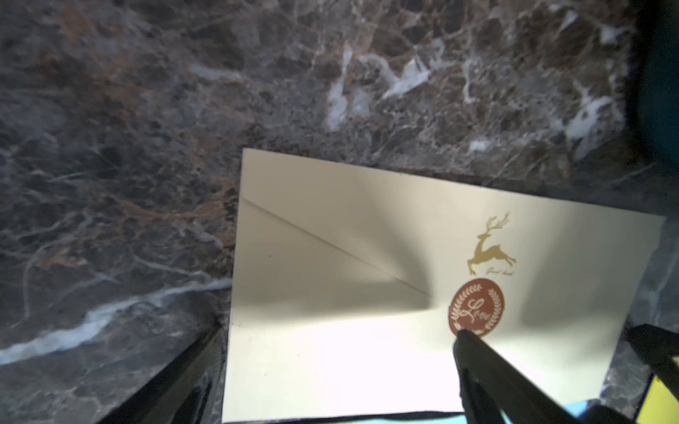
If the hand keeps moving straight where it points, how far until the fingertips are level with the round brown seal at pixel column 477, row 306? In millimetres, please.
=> ~19 millimetres
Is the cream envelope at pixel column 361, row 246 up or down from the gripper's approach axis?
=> Up
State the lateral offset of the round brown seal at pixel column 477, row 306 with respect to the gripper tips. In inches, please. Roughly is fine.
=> 3 inches right
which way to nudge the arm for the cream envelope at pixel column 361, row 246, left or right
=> Right
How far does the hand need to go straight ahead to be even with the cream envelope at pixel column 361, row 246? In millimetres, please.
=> ~17 millimetres
